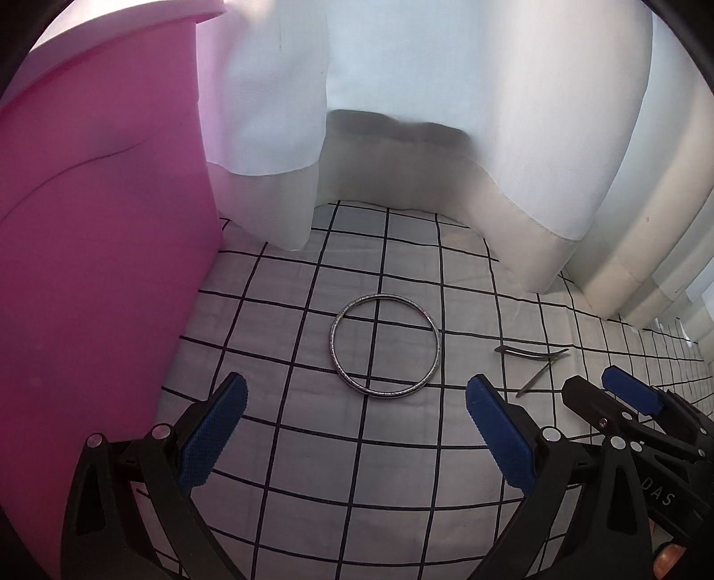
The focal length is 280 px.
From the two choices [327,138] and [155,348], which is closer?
[155,348]

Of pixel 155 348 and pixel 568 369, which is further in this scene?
pixel 568 369

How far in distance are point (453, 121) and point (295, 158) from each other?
5.06 inches

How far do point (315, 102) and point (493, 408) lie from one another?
182 millimetres

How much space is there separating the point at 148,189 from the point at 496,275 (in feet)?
0.829

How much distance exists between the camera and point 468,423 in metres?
0.150

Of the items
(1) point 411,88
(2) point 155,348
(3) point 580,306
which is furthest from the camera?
(3) point 580,306

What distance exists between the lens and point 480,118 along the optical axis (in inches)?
6.37

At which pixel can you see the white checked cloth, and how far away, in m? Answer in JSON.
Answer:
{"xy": [313, 446], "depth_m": 0.138}

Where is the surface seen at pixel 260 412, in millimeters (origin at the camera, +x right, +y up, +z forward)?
(-57, -67, 146)

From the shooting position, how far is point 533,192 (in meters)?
0.145

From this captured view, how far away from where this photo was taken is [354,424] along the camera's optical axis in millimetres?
147

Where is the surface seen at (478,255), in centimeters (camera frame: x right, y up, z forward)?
(10.8, 3.8, 22.5)

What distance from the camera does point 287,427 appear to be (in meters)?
0.142

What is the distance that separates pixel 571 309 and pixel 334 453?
0.780ft

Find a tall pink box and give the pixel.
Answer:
(98, 232)

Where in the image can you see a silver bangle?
[385, 345]

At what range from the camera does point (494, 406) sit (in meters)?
0.084

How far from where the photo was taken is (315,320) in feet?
0.593

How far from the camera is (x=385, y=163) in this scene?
218 millimetres
